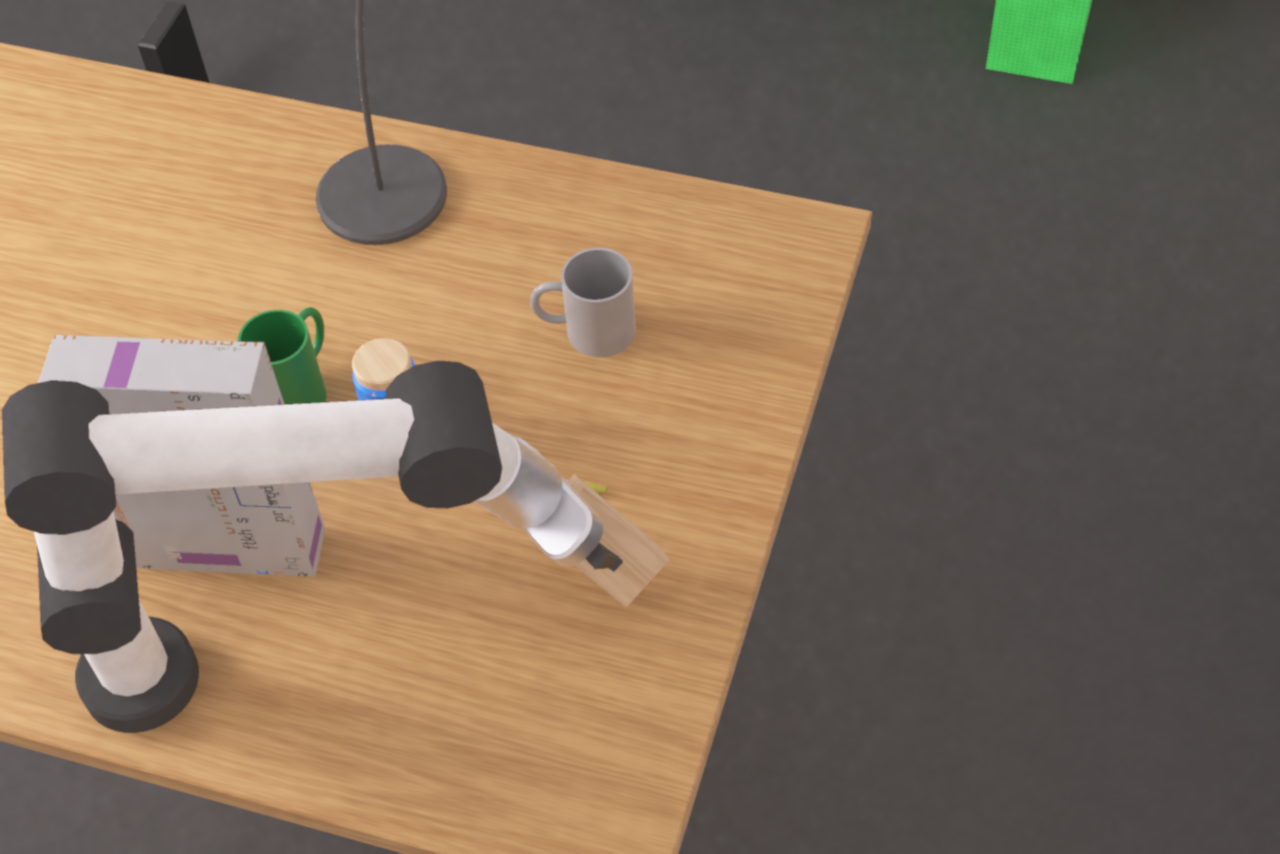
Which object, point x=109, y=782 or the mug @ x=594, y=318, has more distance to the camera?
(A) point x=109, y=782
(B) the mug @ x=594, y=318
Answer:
(A)
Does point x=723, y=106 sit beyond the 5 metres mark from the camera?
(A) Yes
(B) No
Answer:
(B)
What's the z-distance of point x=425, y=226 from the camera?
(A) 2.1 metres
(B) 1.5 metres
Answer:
(A)
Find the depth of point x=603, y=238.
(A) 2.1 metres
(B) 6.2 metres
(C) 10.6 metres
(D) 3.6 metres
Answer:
(A)
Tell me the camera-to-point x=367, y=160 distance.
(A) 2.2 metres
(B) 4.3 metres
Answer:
(A)
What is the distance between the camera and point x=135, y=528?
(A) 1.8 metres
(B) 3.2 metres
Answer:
(A)
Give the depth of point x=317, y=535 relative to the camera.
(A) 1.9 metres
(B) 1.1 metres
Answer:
(A)
